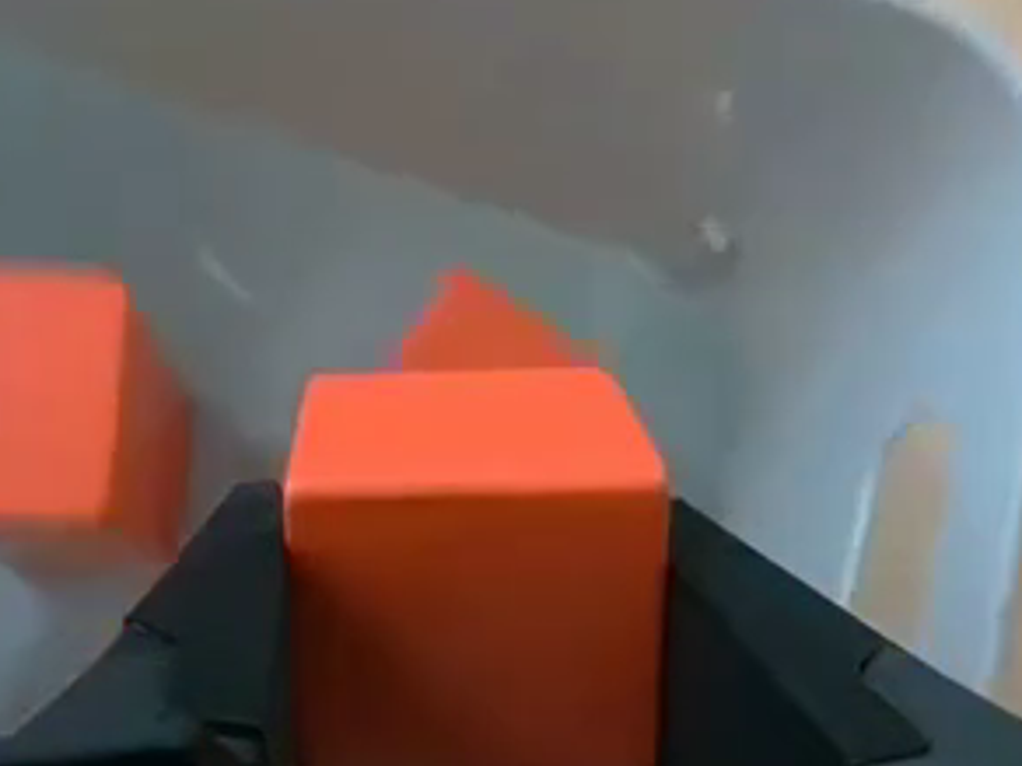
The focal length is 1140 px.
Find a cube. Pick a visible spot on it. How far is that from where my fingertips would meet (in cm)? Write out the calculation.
Where the fingertips would meet: at (515, 562), depth ≈ 11.0 cm
Cube: at (477, 477), depth ≈ 8.7 cm
Forward = object depth − fingertip depth = 8.7 − 11.0 = -2.3 cm
Right of the fingertips ≈ -0.5 cm
Down from the fingertips ≈ -1.0 cm
Straight-line distance = √(forward² + right² + down²) = √((-2.3)² + (-0.5)² + (-1.0)²) = 2.6 cm
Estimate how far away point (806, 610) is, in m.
0.08
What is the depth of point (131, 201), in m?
0.20
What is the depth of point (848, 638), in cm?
7.7
